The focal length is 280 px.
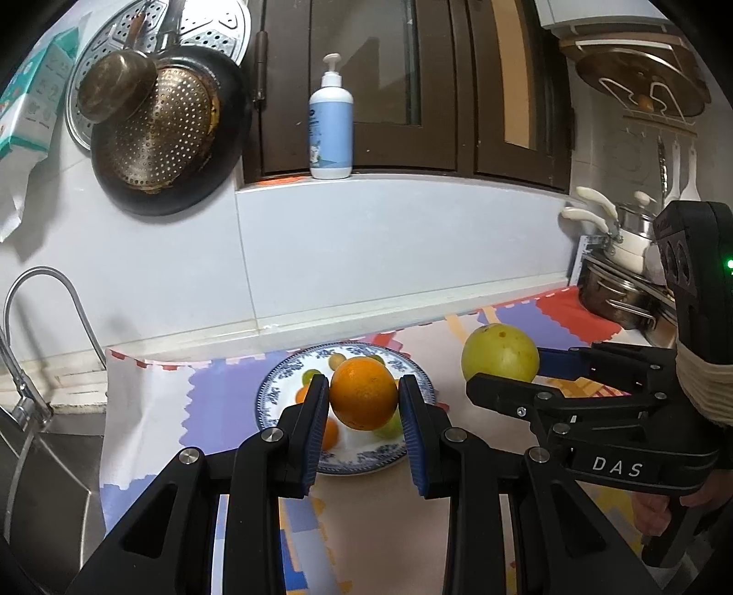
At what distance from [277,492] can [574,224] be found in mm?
749

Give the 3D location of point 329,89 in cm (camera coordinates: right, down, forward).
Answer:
(-4.4, -28.9, 28.1)

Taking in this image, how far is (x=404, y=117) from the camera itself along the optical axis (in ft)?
1.288

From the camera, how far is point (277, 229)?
344 millimetres

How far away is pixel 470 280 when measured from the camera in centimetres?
48.6

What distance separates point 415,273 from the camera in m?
0.443

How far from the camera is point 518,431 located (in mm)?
273

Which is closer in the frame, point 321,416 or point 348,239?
point 321,416

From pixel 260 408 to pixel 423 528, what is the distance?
0.221 meters

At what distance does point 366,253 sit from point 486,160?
31.6 centimetres

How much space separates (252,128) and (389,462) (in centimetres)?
45.4

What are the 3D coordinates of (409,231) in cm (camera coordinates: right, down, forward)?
(6.9, -11.8, 40.4)

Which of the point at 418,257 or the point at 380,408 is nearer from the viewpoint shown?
the point at 380,408

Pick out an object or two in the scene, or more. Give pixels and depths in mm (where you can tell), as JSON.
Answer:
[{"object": "blue-and-white plate", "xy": [411, 367]}, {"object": "soap bottle", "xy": [331, 133], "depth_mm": 309}]

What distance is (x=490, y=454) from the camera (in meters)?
0.065

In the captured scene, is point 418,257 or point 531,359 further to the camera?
point 418,257

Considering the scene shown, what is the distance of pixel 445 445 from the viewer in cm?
7.2

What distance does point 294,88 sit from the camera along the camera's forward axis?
0.308m
